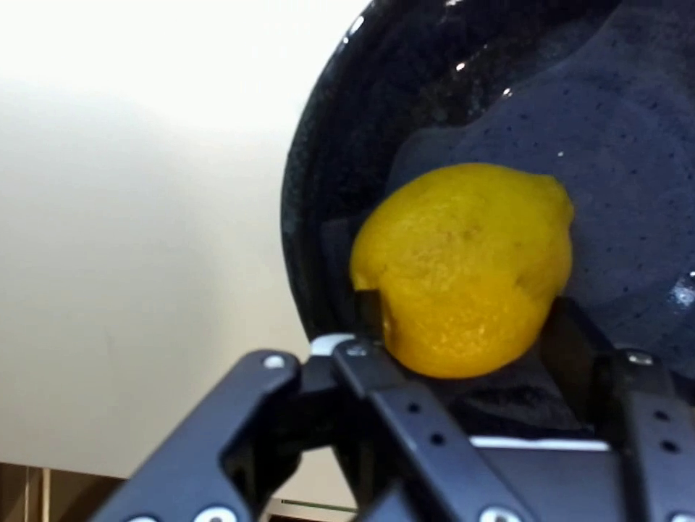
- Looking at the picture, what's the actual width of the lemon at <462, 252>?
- roughly 6.7 centimetres
